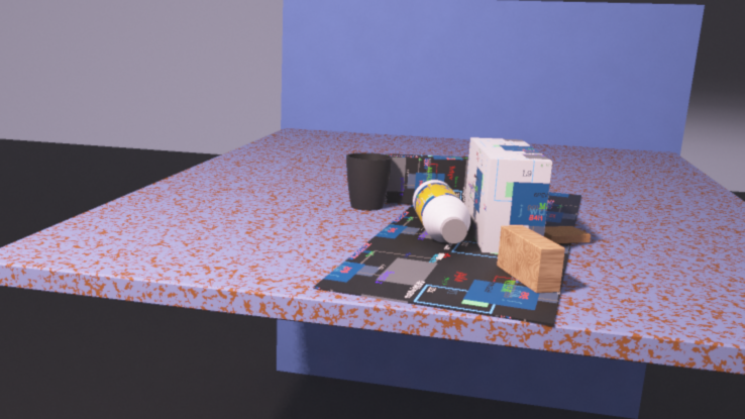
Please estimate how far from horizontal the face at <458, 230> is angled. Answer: 90 degrees
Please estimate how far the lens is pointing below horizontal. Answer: 13 degrees
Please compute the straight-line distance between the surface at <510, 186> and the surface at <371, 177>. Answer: 256 millimeters
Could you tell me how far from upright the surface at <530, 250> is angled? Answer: 1 degree
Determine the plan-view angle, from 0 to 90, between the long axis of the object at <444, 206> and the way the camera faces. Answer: 5 degrees
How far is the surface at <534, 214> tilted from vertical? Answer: 0 degrees
